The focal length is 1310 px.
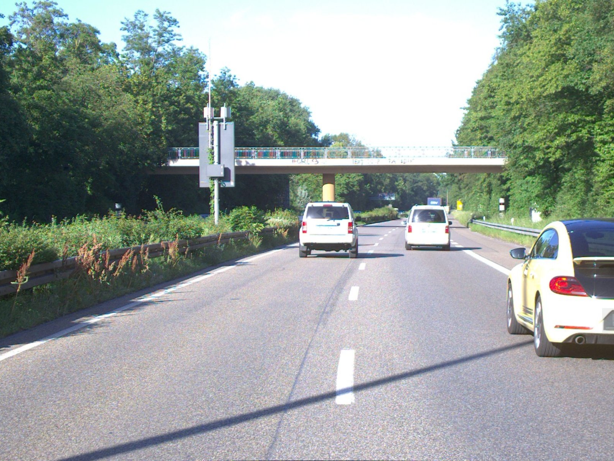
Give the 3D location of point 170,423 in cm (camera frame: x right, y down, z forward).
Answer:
(-97, 136, 934)

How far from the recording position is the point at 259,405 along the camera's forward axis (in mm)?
10228

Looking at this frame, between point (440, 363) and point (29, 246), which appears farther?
point (29, 246)

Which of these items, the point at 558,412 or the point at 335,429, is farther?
the point at 558,412

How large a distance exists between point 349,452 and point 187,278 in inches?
751

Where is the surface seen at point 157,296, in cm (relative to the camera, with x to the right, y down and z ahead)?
(-249, 109, 2189)

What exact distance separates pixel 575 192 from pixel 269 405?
215 ft

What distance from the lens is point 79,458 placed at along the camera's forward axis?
793cm

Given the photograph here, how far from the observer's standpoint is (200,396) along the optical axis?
10692 millimetres

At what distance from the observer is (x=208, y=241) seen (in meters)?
35.9

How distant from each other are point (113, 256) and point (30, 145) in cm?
4271

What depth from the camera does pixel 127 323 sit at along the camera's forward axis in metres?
16.9

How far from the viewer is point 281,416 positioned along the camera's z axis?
31.7 ft

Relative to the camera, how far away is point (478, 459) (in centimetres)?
818

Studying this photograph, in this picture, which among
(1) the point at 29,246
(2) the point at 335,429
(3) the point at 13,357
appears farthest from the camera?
(1) the point at 29,246

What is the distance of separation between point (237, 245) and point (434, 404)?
30.7m

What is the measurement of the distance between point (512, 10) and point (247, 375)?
186 ft

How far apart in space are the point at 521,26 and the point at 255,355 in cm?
5369

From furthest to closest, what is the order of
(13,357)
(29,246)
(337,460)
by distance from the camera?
(29,246) > (13,357) > (337,460)

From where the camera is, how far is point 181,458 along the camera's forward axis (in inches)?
319

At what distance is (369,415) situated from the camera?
32.2 feet

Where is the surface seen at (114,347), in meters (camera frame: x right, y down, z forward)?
(-2.09, 1.26, 14.29)

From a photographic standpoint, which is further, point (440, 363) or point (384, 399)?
point (440, 363)
